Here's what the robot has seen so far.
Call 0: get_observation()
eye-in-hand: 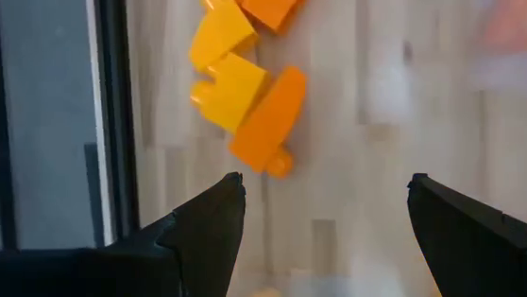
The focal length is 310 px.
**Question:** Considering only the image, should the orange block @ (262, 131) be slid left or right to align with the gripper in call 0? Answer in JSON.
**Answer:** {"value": "right"}

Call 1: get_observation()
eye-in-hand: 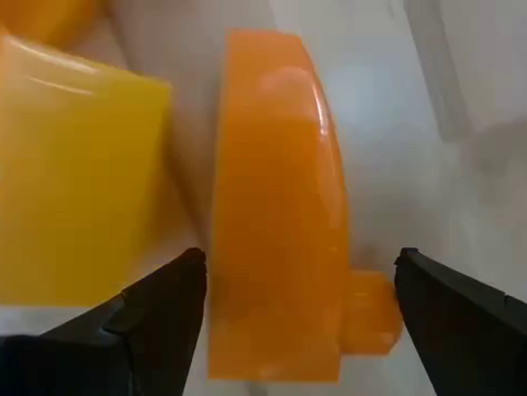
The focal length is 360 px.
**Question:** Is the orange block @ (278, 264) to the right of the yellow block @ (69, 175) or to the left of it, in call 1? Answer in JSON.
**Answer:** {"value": "right"}

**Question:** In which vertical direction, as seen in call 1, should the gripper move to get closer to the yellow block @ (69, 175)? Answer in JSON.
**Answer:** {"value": "up"}

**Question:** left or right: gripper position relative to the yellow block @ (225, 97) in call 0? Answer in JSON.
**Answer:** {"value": "right"}

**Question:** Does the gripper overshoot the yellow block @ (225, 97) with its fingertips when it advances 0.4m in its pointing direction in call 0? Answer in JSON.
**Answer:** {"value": true}

